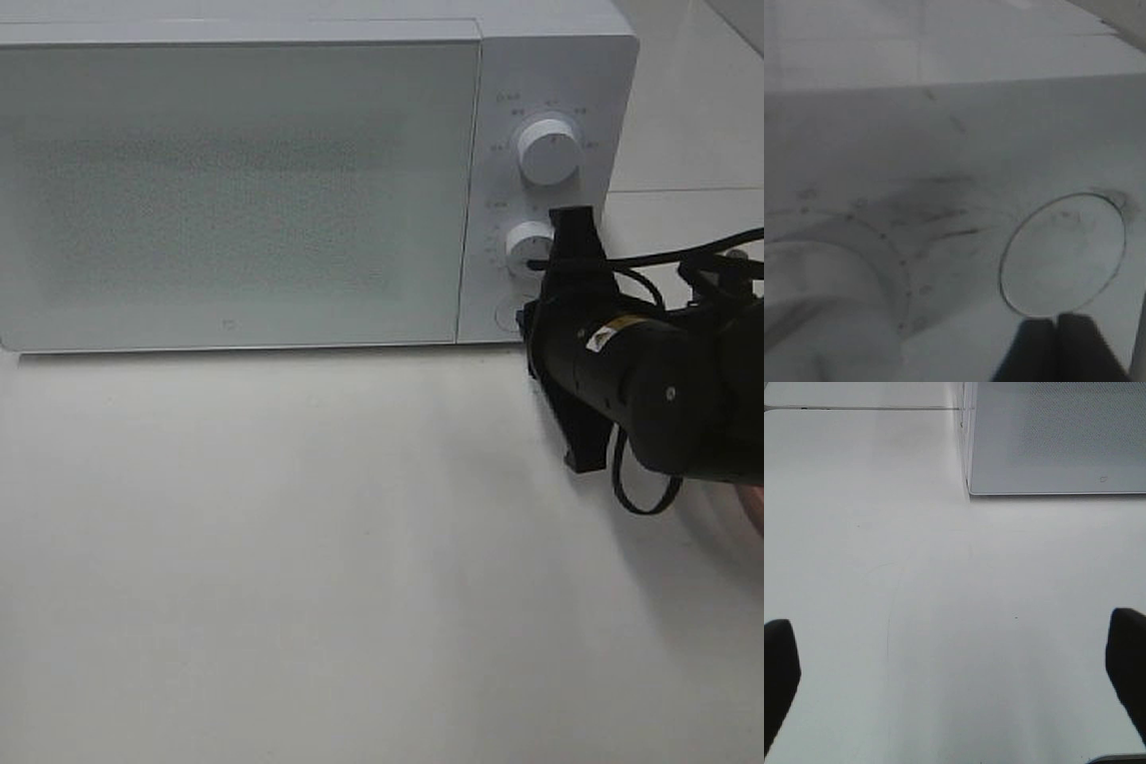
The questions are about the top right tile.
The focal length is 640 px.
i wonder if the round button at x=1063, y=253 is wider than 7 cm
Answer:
nope
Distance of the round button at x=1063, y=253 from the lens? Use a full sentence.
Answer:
The distance from the camera to the round button at x=1063, y=253 is 15.7 cm.
